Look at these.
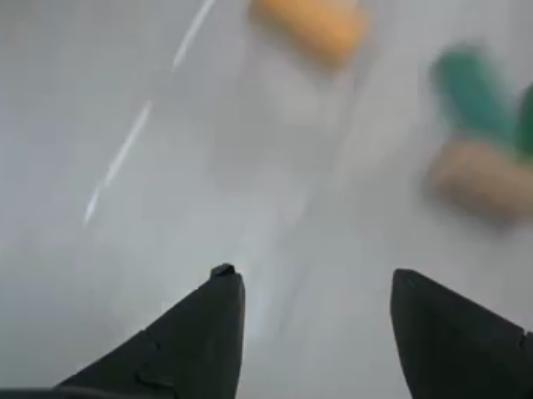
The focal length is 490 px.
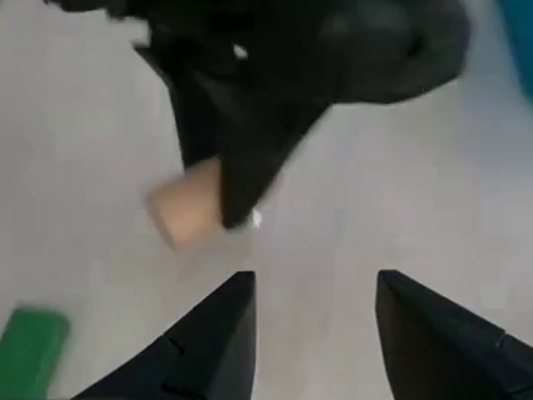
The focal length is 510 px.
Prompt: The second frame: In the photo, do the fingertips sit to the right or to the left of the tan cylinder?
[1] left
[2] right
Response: [2] right

